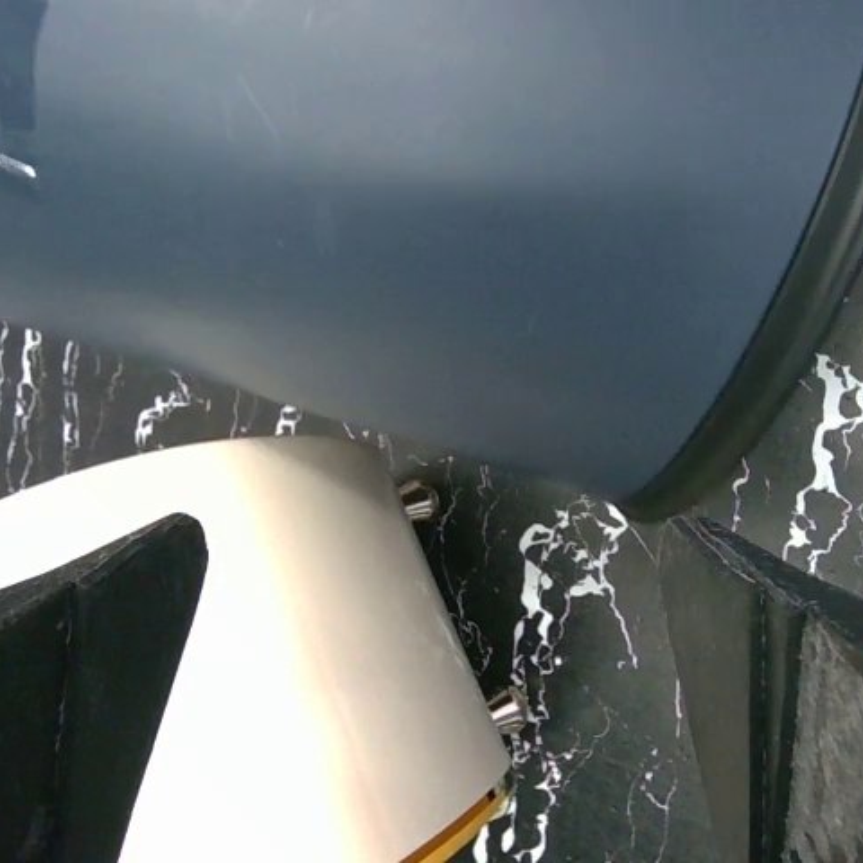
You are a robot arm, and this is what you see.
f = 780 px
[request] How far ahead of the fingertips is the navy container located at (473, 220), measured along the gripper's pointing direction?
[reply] 69 mm
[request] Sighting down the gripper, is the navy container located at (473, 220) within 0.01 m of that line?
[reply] No
